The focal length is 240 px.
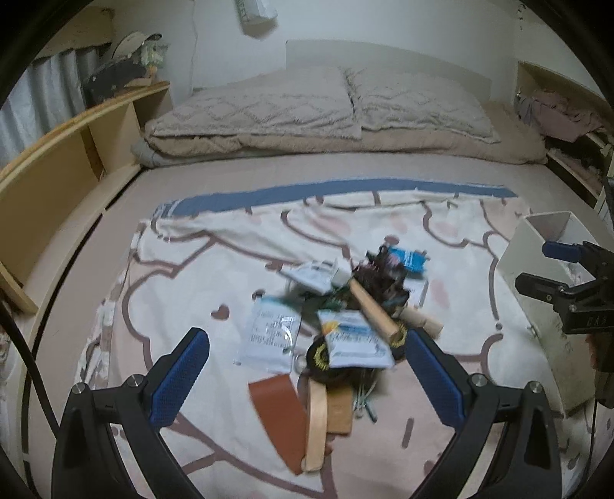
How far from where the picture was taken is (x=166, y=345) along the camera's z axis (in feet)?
0.819

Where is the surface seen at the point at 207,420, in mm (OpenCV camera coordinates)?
(-106, 164, 197)

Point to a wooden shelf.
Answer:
(57, 169)

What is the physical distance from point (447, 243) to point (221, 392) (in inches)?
15.98

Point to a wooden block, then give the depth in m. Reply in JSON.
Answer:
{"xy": [374, 311], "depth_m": 0.239}

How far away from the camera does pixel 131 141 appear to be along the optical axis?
0.603m

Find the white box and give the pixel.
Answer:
[555, 345]

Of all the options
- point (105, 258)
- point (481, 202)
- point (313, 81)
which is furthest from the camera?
point (313, 81)

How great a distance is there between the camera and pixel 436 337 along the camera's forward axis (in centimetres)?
24.9

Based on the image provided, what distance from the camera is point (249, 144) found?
2.071 ft

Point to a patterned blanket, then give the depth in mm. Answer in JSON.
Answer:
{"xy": [215, 276], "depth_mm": 332}

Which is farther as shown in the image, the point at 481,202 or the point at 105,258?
the point at 481,202

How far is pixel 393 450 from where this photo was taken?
17.0 cm

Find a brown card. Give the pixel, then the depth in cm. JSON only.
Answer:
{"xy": [278, 414], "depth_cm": 19.8}

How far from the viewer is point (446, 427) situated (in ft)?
0.573

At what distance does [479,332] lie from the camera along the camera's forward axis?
0.247m

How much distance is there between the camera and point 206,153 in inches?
24.94

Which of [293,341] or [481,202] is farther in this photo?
[481,202]

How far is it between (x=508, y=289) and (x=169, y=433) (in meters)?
0.518

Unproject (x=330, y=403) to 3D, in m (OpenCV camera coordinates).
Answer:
(0.024, 0.135, 0.205)

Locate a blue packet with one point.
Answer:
(406, 259)

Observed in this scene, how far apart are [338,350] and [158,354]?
21.9 centimetres

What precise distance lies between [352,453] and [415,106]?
934 mm
